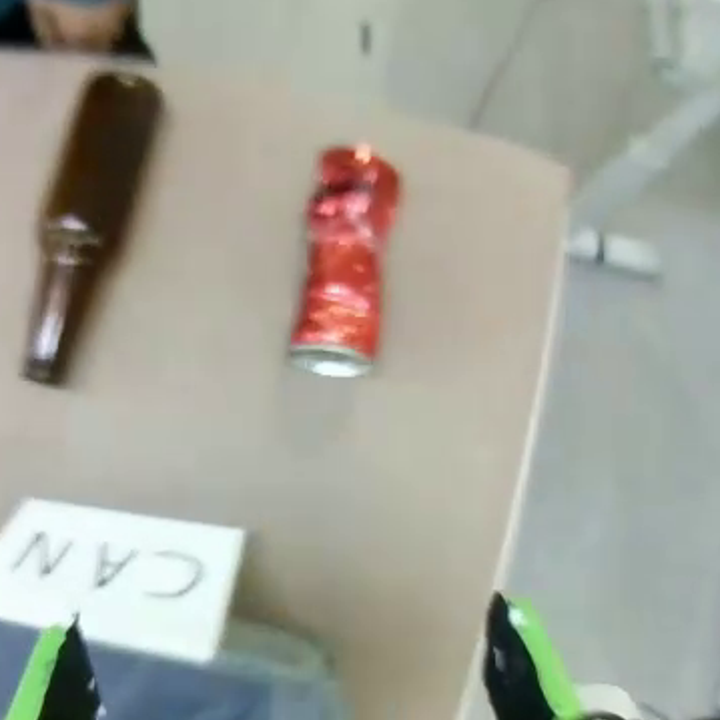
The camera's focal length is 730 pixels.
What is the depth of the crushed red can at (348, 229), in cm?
42.8
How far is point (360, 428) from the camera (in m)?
0.43
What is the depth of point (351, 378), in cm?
43.0
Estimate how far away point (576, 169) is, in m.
1.34
